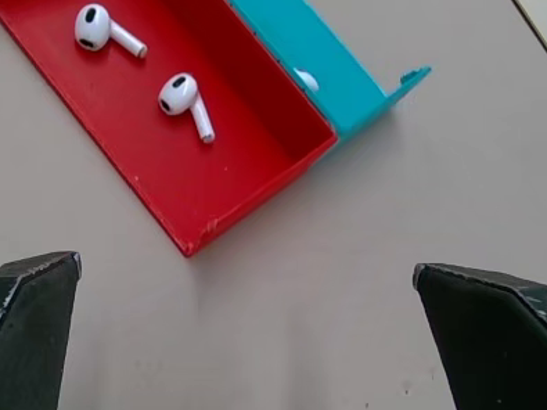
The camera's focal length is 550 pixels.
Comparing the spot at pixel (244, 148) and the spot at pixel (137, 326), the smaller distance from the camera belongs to the spot at pixel (137, 326).
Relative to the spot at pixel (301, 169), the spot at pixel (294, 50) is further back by 4.9 cm.
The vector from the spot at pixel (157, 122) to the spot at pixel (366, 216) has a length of 10.4 cm.
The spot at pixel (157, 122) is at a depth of 23.2 cm.
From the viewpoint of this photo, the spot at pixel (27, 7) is 22.9 cm away.
